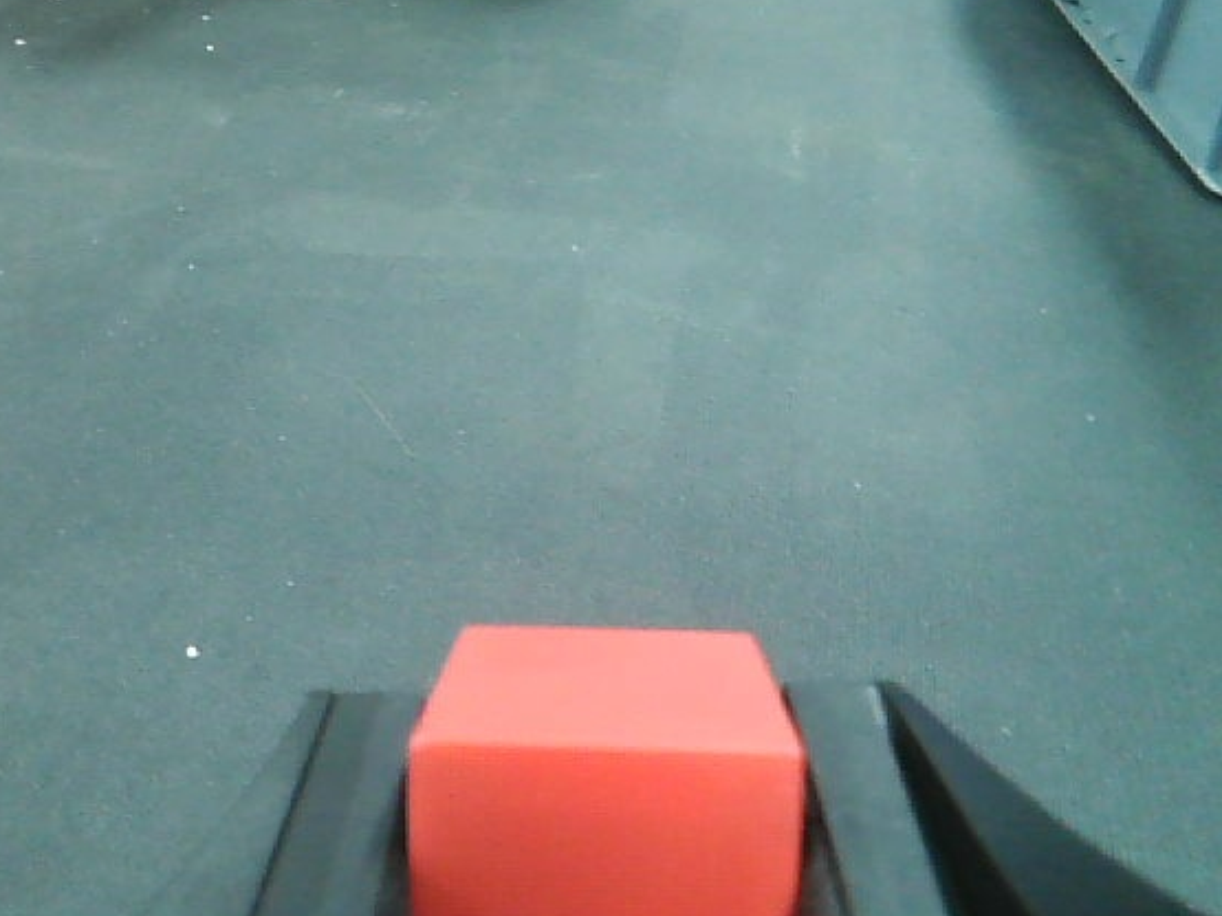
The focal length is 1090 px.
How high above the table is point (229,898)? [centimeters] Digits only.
23.5
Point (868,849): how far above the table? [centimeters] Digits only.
23.5
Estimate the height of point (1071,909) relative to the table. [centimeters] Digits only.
24.5
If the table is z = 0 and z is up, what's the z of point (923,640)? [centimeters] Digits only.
0.0
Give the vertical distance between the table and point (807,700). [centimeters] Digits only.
22.8
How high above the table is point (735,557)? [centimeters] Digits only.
0.0
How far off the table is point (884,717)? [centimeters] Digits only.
22.7
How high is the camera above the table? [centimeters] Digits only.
31.3
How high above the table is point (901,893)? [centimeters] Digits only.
23.6
